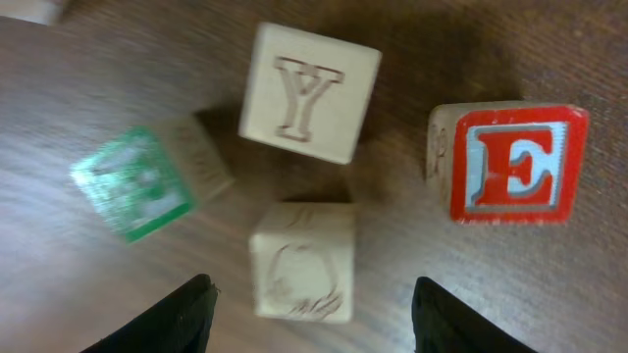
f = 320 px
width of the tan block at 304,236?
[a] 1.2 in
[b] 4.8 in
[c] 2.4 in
[a] 1.2 in
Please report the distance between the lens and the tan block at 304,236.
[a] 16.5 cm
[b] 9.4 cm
[b] 9.4 cm
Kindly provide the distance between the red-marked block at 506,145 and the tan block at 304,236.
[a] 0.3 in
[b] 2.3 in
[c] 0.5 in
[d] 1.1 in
[b] 2.3 in
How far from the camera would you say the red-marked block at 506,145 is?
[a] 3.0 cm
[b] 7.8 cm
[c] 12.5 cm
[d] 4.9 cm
[b] 7.8 cm
